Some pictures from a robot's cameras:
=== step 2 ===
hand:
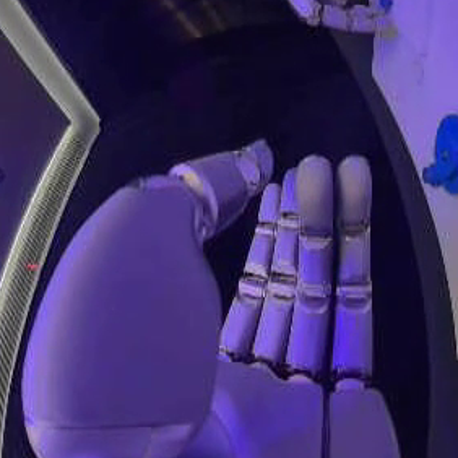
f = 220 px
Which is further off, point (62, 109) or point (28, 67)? Point (62, 109).
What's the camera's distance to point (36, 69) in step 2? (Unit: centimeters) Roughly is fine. 123 centimeters.
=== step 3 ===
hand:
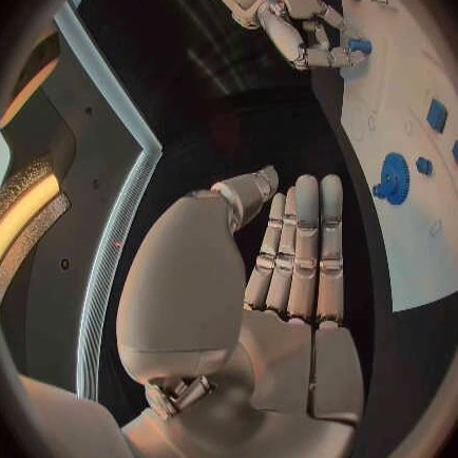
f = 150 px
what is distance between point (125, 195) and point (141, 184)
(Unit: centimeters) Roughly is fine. 26 centimeters.
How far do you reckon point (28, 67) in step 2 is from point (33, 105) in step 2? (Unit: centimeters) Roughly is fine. 28 centimeters.
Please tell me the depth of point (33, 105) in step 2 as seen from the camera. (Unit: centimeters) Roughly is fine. 125 centimeters.
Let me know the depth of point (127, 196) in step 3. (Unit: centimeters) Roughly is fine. 147 centimeters.
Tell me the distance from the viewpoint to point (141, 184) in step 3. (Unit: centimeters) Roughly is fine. 165 centimeters.
